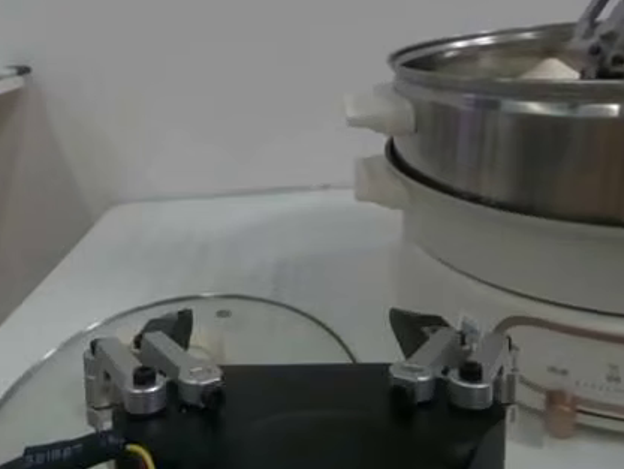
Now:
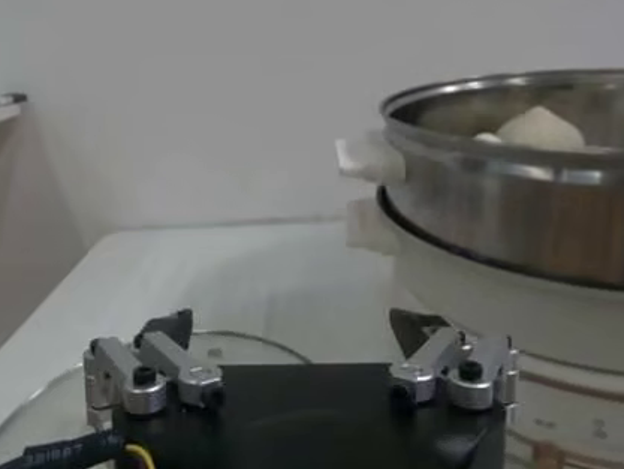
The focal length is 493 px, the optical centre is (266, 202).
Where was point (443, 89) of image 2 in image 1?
[452, 44]
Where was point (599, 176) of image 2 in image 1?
[616, 108]
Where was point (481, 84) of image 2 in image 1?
[490, 39]
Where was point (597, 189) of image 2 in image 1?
[615, 121]
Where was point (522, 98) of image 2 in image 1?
[533, 52]
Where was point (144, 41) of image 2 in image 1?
[146, 7]
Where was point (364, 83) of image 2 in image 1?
[371, 46]
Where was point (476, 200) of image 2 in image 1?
[487, 142]
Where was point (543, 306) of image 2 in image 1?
[557, 249]
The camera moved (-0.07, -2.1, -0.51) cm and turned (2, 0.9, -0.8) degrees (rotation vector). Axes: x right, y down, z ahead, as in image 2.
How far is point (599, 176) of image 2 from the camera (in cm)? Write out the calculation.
Same point in image 1: (616, 108)
Lens distortion: small
Corrected for the turn = (616, 108) rotated by (-2, -0.9, 0.8) degrees = (604, 131)
Disparity in y = 131 - 176 = -45 px
Pixels from centre = 131 - 202 = -71 px
Depth = (focal length · move down - pixels from centre · move ahead) / disparity = (493 · (-2.1) - (-71) · (-0.51)) / (-45) = (-1035.3 - 36.21) / (-45) = -1071.51 / (-45) = 23.8 cm
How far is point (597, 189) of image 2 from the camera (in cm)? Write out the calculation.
Same point in image 1: (615, 121)
Lens distortion: small
Corrected for the turn = (615, 121) rotated by (-2, -0.9, 0.8) degrees = (603, 144)
Disparity in y = 144 - 189 = -45 px
Pixels from centre = 144 - 202 = -58 px
Depth = (focal length · move down - pixels from centre · move ahead) / disparity = (493 · (-2.1) - (-58) · (-0.51)) / (-45) = (-1035.3 - 29.58) / (-45) = -1064.88 / (-45) = 23.7 cm
